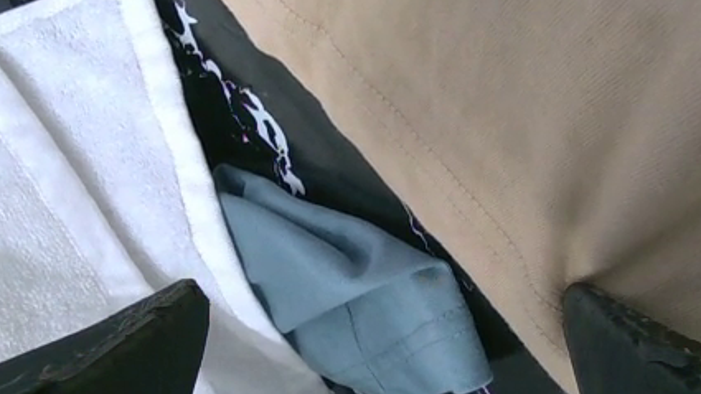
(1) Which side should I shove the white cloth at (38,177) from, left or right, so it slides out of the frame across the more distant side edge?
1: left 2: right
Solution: 1
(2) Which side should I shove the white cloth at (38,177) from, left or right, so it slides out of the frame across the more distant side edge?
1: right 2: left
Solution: 2
